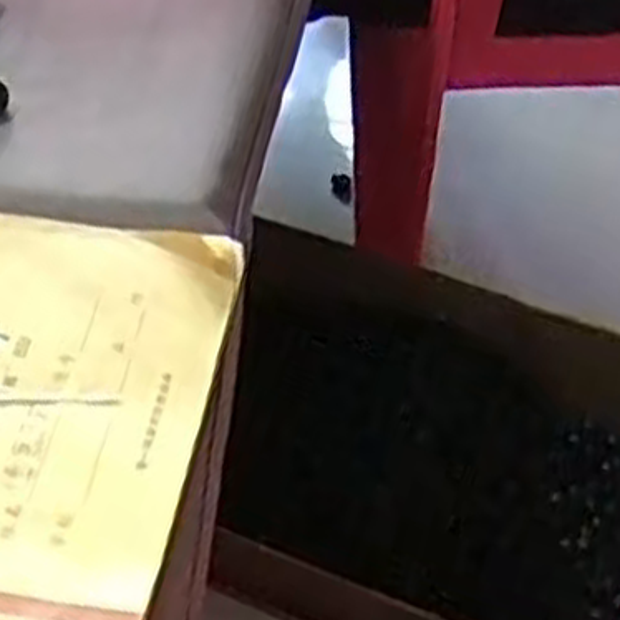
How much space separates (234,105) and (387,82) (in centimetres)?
42.8

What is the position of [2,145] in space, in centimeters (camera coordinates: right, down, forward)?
(-11.7, -6.2, 46.5)

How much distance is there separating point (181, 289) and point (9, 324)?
59mm

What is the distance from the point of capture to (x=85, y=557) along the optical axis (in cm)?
36.8

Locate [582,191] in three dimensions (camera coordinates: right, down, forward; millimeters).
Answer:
(209, -91, 959)

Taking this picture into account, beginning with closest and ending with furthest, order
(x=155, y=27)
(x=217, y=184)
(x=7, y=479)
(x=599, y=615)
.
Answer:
(x=7, y=479) → (x=217, y=184) → (x=155, y=27) → (x=599, y=615)

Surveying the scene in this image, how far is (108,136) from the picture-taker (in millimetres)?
463

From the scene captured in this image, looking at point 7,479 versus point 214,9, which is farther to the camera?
point 214,9

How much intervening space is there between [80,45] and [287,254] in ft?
1.28

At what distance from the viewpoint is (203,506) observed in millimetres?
390

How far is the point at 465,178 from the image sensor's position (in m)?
0.93

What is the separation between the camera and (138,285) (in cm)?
42.4

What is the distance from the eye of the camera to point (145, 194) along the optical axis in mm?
446

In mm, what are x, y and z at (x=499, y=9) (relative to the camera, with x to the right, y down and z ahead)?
(122, -193, 792)

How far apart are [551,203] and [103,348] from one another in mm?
617

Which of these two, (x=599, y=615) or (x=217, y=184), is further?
(x=599, y=615)

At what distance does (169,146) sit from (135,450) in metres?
0.12

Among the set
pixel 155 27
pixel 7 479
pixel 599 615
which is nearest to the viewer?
pixel 7 479

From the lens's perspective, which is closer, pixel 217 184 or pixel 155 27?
pixel 217 184

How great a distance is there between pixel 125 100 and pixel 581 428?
1.721 ft

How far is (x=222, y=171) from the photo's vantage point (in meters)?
0.45

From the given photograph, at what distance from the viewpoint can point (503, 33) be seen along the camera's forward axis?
0.81 meters

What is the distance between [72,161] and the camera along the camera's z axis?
1.497 feet
